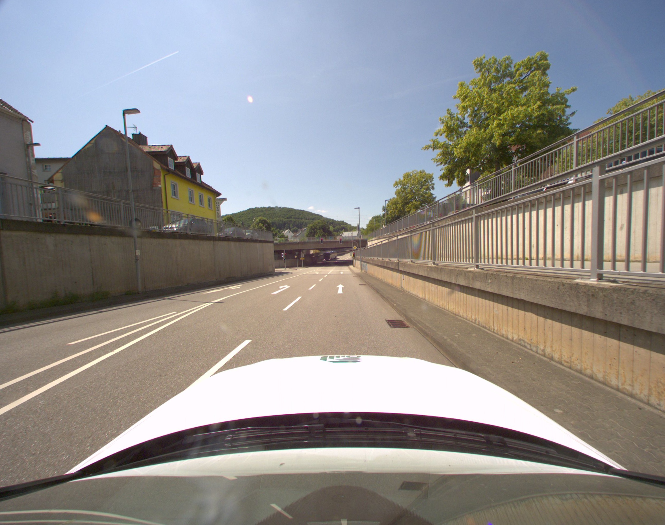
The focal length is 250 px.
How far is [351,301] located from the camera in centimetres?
954

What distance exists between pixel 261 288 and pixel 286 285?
7.51 ft

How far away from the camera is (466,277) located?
208 inches

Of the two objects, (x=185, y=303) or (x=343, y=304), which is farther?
(x=185, y=303)

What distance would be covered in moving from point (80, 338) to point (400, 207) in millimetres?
29164

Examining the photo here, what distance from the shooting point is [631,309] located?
2253 millimetres

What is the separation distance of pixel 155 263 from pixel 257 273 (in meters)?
16.0

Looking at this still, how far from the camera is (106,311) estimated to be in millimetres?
8167

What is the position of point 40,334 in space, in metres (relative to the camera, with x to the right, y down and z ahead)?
(-6.60, 1.61, 5.53)

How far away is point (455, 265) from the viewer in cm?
675

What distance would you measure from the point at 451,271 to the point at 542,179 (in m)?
2.95

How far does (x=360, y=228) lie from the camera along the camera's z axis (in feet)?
104

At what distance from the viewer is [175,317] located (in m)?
7.00

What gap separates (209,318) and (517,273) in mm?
7080

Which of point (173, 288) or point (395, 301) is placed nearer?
point (395, 301)

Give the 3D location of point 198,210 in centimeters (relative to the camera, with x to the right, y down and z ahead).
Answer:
(-1786, -643, 3215)

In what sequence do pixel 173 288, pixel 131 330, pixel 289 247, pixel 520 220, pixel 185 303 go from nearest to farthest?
pixel 520 220, pixel 131 330, pixel 185 303, pixel 173 288, pixel 289 247

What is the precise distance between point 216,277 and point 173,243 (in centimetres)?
525

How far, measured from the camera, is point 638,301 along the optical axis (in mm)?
2203

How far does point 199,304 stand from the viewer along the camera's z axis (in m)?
9.11

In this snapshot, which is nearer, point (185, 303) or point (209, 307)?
point (209, 307)

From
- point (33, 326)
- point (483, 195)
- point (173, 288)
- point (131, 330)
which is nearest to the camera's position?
point (131, 330)

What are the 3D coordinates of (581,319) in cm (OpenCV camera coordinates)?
(278, 66, 284)
